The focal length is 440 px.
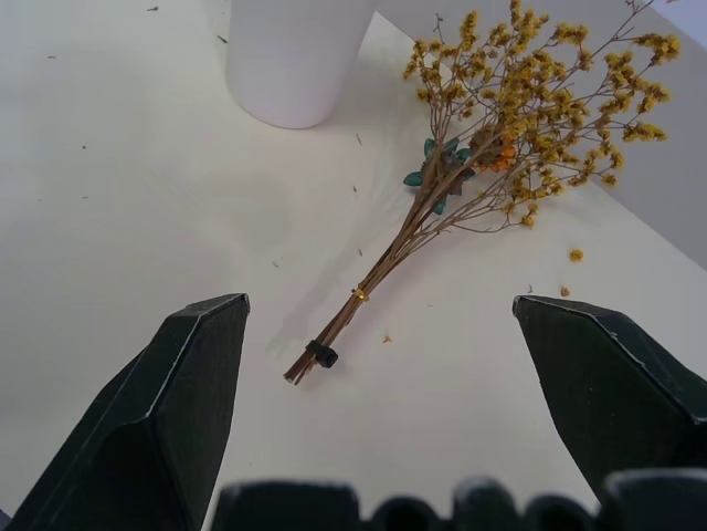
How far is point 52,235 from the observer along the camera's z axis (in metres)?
0.216

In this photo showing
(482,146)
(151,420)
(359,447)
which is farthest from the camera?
(482,146)

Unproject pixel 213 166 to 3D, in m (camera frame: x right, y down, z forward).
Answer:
(-0.083, -0.061, 0.269)

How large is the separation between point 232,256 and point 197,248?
1.9 cm

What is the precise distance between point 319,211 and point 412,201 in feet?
0.240

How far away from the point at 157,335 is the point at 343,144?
26.6 cm

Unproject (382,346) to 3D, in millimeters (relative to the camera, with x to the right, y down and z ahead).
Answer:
(20, 48, 255)

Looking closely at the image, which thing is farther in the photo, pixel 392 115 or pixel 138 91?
pixel 392 115

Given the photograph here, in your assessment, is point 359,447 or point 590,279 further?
point 590,279

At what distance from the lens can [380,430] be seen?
23.1 centimetres

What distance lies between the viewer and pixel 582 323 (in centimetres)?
7.9

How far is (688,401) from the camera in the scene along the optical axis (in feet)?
0.198

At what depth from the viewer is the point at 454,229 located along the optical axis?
1.041ft

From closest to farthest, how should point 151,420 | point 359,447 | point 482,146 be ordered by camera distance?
point 151,420, point 359,447, point 482,146

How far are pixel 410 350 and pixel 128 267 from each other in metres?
0.162

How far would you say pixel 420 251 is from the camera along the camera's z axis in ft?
0.973

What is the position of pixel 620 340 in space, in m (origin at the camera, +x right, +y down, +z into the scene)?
(0.045, 0.012, 0.071)

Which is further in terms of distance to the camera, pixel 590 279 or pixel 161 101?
pixel 590 279

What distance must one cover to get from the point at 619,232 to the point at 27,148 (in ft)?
1.497

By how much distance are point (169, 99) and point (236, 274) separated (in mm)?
130

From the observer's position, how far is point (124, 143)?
9.96 inches

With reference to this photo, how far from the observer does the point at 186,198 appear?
0.252 m

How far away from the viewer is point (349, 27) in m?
0.235
